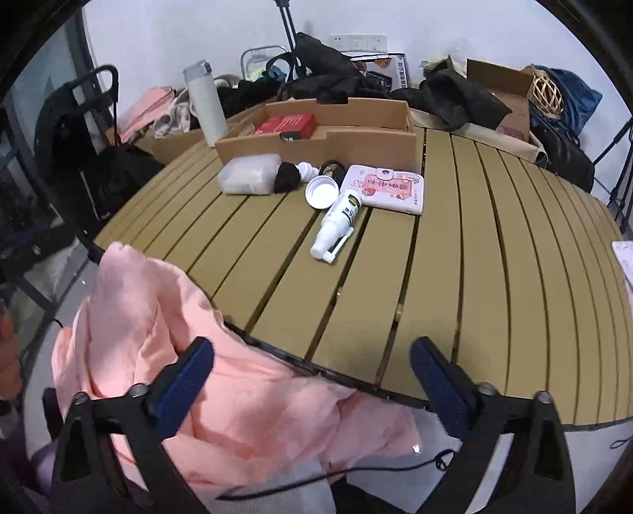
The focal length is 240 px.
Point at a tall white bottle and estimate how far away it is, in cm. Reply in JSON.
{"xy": [205, 104], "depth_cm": 42.1}
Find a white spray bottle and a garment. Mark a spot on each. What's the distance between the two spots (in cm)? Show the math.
White spray bottle: at (336, 223), depth ≈ 24.6 cm
Garment: at (166, 356), depth ≈ 14.9 cm
Gap across the image ≈ 17.3 cm
Depth gap = 24.6 − 14.9 = 9.7 cm
Straight-line distance = √(gap across the image² + depth gap²) = √(17.3² + 9.7²) = 19.8 cm
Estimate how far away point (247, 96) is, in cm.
66.3
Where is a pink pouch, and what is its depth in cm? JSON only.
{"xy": [385, 189], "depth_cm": 28.3}
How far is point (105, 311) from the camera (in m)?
0.142
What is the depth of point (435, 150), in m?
0.372
